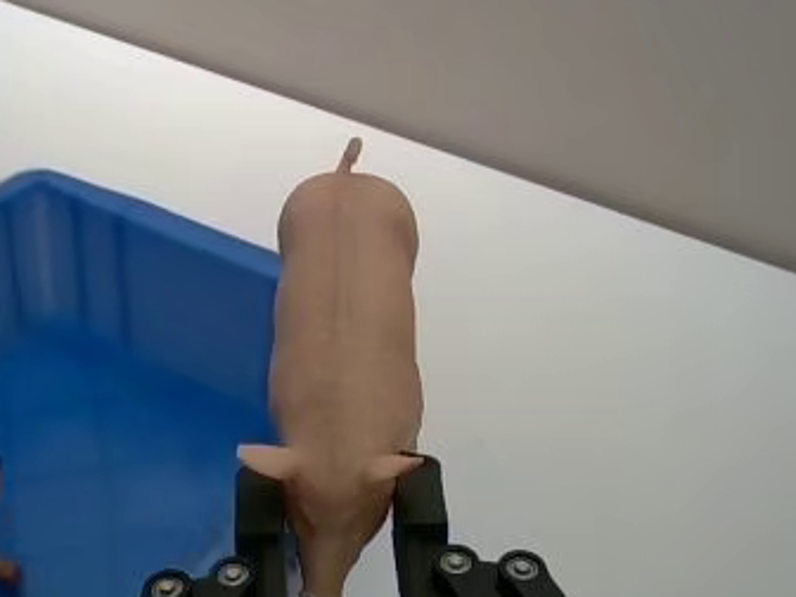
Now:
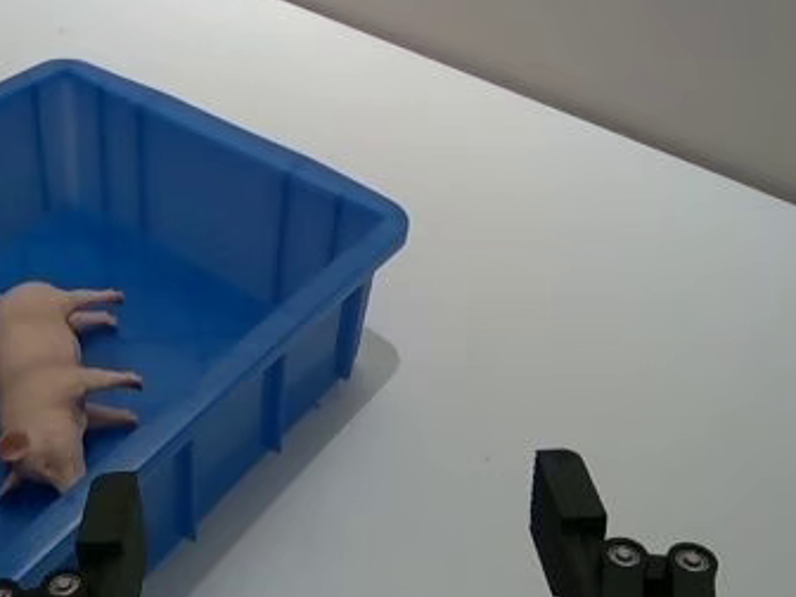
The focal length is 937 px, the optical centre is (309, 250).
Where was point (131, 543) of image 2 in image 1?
on the gripper
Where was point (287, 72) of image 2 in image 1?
[249, 161]
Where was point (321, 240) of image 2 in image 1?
hidden
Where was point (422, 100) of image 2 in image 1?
[386, 181]
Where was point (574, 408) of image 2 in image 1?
[582, 493]
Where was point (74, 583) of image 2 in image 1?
on the gripper
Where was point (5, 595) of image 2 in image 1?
on the gripper
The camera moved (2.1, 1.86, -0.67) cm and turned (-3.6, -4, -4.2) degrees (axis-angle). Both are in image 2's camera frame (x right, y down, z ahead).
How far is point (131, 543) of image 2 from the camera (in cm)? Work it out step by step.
Same point in image 1: it moves with the camera, so can't triangulate
Estimated depth ≈ 16.1 cm
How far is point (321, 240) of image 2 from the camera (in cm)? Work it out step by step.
Same point in image 1: hidden, so can't triangulate
Estimated depth ≈ 36.3 cm
